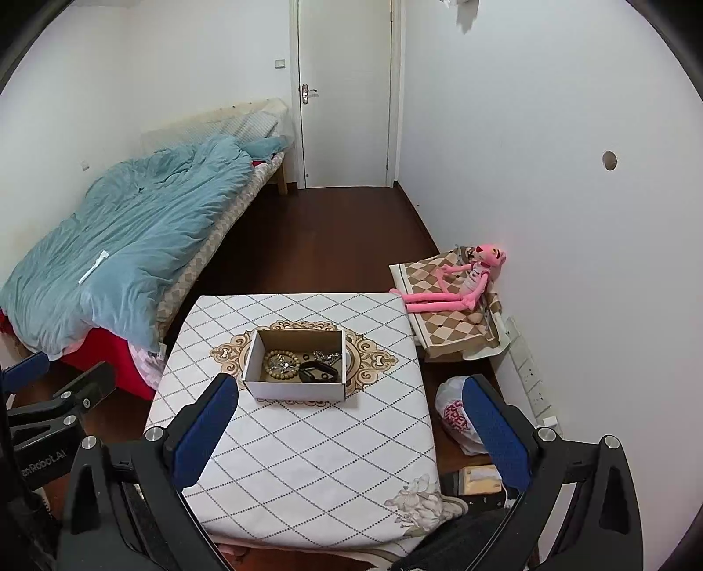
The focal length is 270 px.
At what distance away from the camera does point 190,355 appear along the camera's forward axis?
54.6cm

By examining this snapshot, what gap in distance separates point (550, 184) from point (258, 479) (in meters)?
0.960

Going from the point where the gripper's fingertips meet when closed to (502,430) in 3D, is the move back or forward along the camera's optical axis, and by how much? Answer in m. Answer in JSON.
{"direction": "back", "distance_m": 0.055}

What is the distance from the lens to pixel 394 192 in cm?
242.1

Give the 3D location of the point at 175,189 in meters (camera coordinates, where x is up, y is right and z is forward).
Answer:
(0.587, -0.935, 1.156)

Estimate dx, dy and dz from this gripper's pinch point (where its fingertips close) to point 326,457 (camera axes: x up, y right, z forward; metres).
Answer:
(-0.232, -0.040, 0.271)

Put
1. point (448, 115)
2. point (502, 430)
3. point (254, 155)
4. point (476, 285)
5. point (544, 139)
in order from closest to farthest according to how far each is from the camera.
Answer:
point (502, 430)
point (544, 139)
point (476, 285)
point (448, 115)
point (254, 155)

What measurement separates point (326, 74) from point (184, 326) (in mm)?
2278

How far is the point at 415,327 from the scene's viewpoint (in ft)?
3.034

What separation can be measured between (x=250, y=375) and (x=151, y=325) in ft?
1.154

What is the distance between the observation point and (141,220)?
882mm

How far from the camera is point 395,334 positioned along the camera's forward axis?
23.61 inches

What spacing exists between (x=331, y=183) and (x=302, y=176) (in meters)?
0.287

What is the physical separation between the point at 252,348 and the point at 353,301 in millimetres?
290

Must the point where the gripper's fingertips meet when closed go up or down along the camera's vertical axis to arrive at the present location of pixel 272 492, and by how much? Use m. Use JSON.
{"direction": "down", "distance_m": 0.280}

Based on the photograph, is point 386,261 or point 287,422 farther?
point 386,261

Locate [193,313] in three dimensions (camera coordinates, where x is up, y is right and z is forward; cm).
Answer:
(-4.0, -42.0, 64.4)

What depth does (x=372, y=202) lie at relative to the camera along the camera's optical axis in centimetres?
220.8

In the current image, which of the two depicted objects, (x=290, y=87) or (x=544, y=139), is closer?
(x=544, y=139)

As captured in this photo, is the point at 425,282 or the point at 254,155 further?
the point at 254,155

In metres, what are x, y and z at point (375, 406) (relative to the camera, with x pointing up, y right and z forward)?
(-0.201, 0.048, 0.473)

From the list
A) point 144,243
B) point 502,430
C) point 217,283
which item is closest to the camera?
point 502,430

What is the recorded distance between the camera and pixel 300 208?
2.125 metres

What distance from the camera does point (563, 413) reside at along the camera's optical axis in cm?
50.3

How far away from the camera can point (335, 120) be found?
2.024 metres

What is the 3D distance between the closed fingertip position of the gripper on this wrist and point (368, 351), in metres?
0.447

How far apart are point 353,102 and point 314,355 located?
227.5 cm
